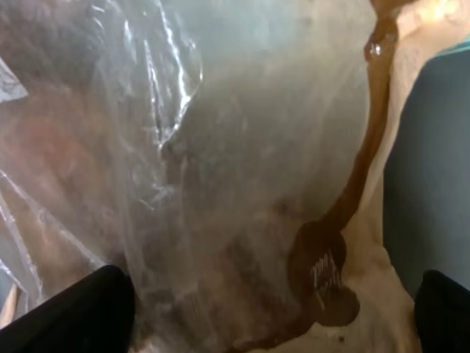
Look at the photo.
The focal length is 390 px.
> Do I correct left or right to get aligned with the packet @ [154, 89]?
left
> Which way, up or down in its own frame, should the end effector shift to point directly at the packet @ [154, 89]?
up
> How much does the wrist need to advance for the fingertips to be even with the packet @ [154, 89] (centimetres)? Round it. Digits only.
2
